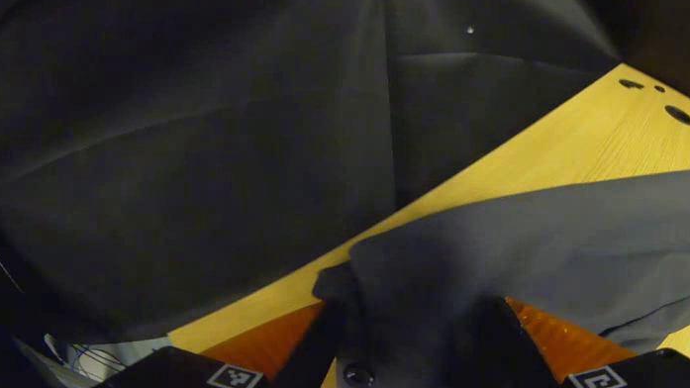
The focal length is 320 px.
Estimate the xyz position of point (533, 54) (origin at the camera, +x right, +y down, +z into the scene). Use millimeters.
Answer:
(333, -291, 453)

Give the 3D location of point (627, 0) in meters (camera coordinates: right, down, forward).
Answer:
(0.428, -0.353, 0.257)

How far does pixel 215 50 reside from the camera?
0.391 m

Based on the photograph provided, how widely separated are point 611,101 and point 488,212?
0.333 meters

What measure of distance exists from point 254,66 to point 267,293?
38.3 cm

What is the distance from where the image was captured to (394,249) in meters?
0.176

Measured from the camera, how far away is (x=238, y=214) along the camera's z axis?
1.824 feet

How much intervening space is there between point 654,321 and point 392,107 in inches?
20.86

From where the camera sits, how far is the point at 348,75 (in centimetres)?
49.1

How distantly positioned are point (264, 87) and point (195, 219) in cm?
28.6

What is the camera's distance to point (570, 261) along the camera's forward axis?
153 millimetres

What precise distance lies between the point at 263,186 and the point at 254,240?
0.421 feet

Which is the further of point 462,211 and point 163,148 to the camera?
point 163,148

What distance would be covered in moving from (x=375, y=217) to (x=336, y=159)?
0.180 metres

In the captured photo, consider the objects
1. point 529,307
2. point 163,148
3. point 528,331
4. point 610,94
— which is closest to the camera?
point 528,331

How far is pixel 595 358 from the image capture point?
0.234 feet

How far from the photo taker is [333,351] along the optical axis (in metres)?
0.134

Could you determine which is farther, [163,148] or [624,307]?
[163,148]

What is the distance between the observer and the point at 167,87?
0.391 m

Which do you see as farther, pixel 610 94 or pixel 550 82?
pixel 550 82

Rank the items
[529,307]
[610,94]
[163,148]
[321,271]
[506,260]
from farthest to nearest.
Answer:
[163,148] → [610,94] → [321,271] → [506,260] → [529,307]

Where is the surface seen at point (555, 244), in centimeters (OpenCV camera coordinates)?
(12.6, 3.9, 16.1)

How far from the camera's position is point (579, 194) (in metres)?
0.180
